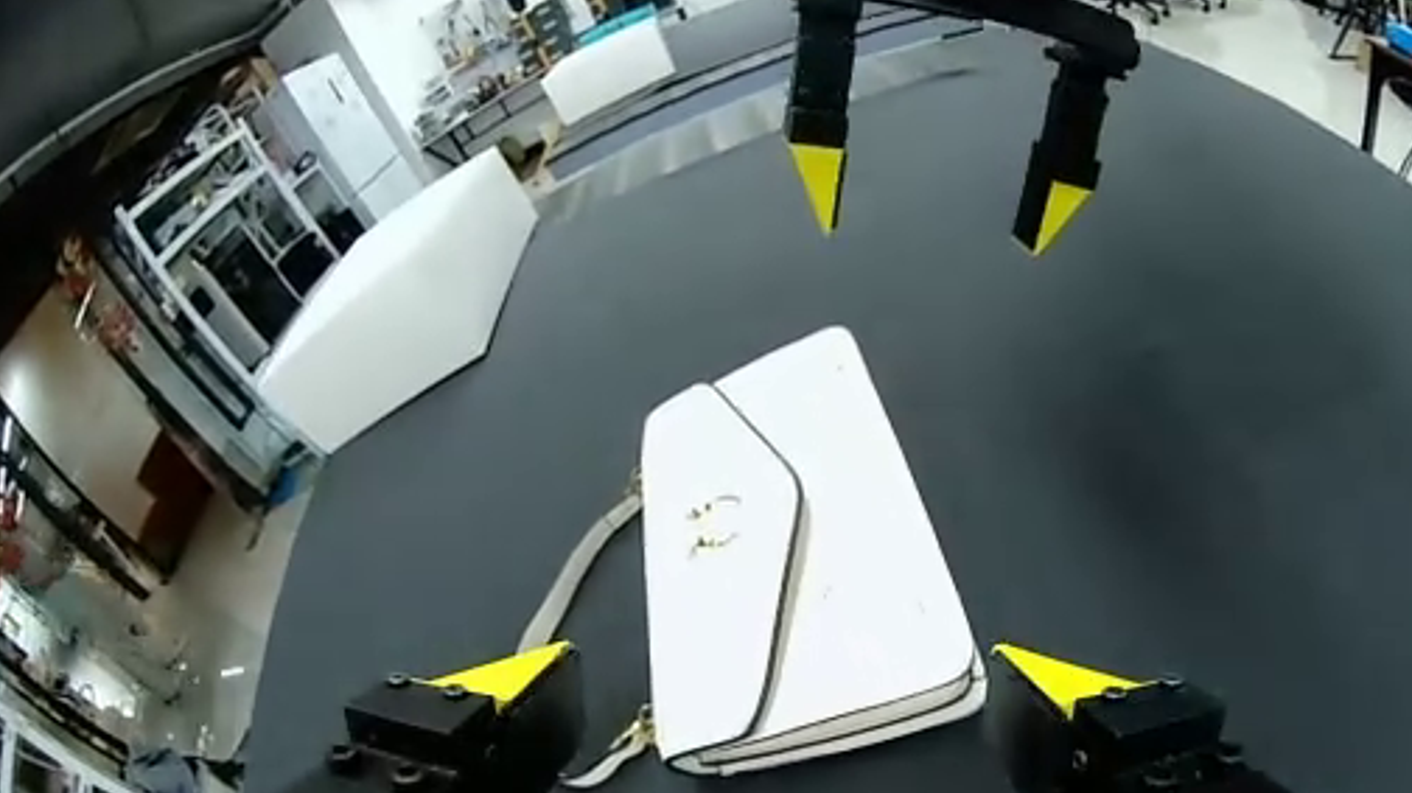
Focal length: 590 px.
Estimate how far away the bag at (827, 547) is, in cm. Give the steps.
Actual size ≈ 13.1 cm
Edge pixels: (648, 616), (926, 510)
Size in pixels = √((926 - 648)² + (616 - 510)²) = 298 px
Distance from the camera = focal length · actual size / size in pixels = 590 · 13.1 / 298 = 25.9 cm
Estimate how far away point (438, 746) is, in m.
0.063
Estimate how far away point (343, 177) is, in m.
3.082
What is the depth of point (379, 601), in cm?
41.2
